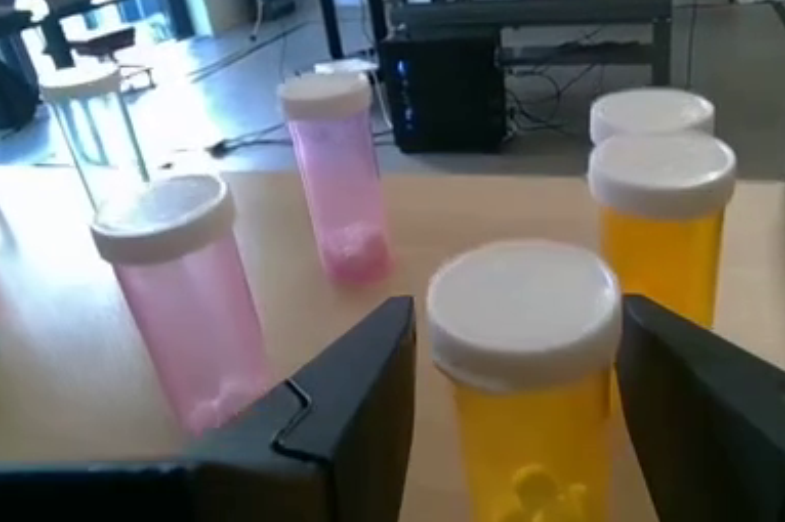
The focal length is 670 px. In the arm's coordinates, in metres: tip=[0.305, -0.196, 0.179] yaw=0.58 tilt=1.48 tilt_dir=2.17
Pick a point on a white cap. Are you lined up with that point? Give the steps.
White cap: at (445, 353)
Spot straight below the gripper: (547, 517)
Gap right in the image ≈ -0.011 m
Gap up in the image ≈ -0.021 m (measured parallel to the ground, though from here the point appears above the landing spot)
Image right, in the arm's axes = (cos(yaw), sin(yaw)) = (cos(0.58), sin(0.58)) = (0.836, 0.548)
Image up, in the arm's axes = (-sin(yaw), cos(yaw)) = (-0.548, 0.836)
Move = gap right × image right + gap up × image up = -0.011 × (0.836, 0.548) + (-0.021) × (-0.548, 0.836) = (0.002, -0.024) m
Goal = tip + move = (0.305, -0.196) + (0.002, -0.024) = (0.307, -0.220) m
Length of the move = √(0.002² + (-0.024)²) = 0.024 m
Lined up (within 0.02 m)? 0.024 ≥ 0.02, so no
